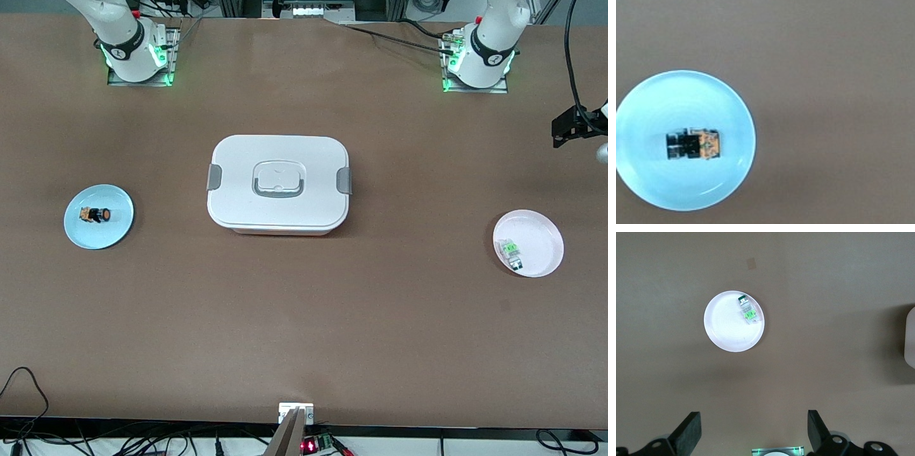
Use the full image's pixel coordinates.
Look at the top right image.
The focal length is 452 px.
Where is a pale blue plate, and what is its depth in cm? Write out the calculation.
Position in the image: (642, 173)
Edges: (683, 70), (683, 210)
Size in the image = 210 - 70 = 140 px
Real size ≈ 18.5 cm
Depth = focal length × real size / size in the image = 452 × 18.5 / 140 = 59.7 cm
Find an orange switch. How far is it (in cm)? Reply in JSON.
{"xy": [695, 143], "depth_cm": 57.6}
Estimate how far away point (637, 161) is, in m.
0.593
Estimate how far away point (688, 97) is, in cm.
58.1
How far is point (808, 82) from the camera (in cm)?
59.7
